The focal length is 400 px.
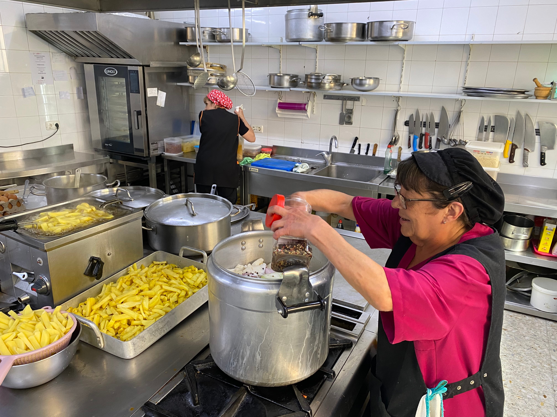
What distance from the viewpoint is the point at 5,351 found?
1.02 metres

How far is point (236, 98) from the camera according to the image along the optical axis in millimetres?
4805

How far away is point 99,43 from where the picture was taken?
412 cm

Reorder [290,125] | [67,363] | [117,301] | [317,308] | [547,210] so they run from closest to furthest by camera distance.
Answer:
1. [317,308]
2. [67,363]
3. [117,301]
4. [547,210]
5. [290,125]

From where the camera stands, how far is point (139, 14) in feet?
15.3

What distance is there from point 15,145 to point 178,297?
149 inches

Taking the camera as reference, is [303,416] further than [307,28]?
No

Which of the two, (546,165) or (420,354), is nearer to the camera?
(420,354)

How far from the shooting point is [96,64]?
4.43m

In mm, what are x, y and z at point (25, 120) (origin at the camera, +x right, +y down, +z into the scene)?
(-2653, -926, 4172)

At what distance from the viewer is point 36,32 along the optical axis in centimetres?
410

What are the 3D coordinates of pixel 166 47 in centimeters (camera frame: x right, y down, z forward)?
(-127, -182, 450)

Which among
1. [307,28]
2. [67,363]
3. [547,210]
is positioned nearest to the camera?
[67,363]

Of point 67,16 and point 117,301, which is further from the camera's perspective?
point 67,16

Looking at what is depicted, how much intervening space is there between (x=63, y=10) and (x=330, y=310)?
16.2 feet

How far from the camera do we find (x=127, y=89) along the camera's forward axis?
14.2 feet

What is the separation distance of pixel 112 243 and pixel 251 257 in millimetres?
622

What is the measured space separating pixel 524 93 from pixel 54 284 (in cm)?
353

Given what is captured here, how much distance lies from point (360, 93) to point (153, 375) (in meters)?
3.28

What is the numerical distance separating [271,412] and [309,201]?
723 mm

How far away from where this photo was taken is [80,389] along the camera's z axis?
1.06m

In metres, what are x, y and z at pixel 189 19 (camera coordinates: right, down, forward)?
(-1.09, -2.30, 4.85)

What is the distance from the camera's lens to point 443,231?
112cm
